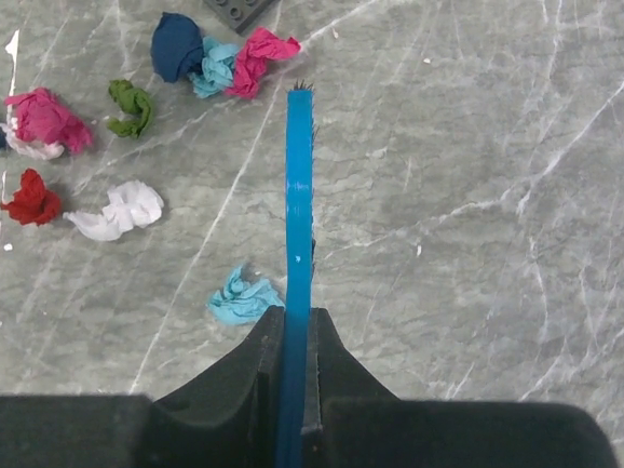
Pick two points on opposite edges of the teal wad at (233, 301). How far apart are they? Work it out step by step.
Physical size ≈ 4.7 cm
Opposite edges: (213, 313), (268, 282)
Apparent size = √((268 − 213)² + (313 − 282)²) = 63 px
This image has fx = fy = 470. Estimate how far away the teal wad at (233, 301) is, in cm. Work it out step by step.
Depth = focal length × physical size / apparent size = 470 × 4.7 / 63 = 35.1 cm
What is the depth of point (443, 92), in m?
0.377
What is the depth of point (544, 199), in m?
0.376
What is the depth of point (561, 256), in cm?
37.5
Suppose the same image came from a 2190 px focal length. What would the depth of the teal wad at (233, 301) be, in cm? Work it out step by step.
Depth = focal length × physical size / apparent size = 2190 × 4.7 / 63 = 163.4 cm
